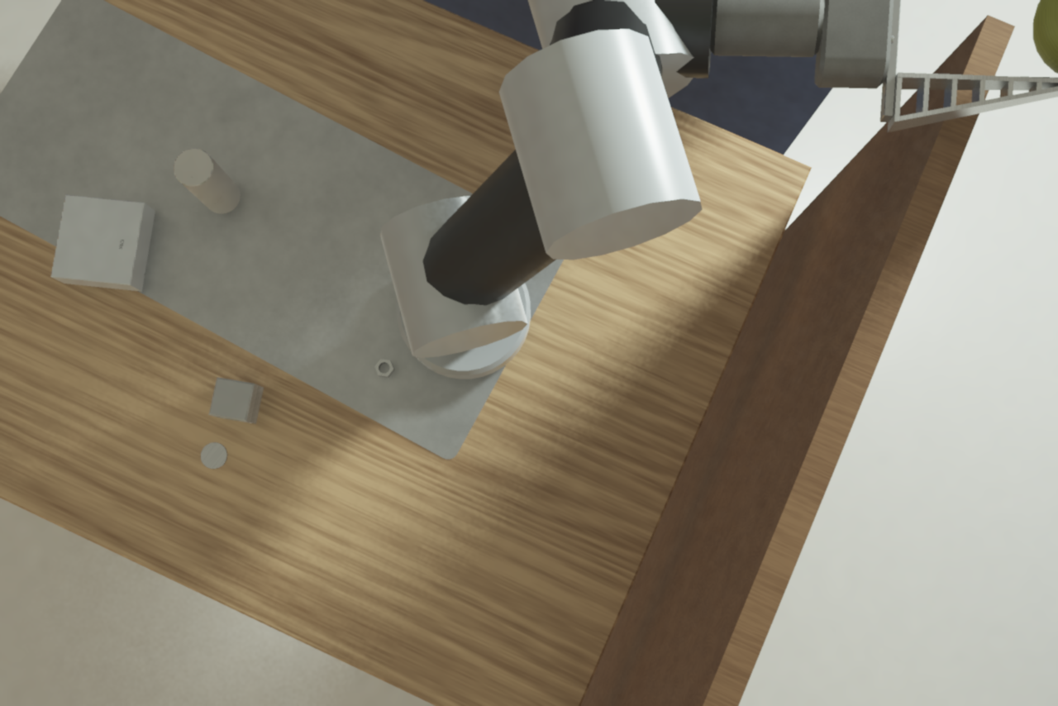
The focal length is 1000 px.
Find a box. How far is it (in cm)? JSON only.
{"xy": [103, 243], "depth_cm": 95.0}
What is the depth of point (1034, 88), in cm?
62.3
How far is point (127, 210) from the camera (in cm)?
95.5
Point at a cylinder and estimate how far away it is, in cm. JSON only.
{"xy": [207, 180], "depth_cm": 90.0}
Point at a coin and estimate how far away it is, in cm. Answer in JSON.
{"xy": [214, 455], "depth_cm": 94.9}
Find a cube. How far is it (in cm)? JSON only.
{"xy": [235, 400], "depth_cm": 92.3}
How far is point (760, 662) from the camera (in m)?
1.78
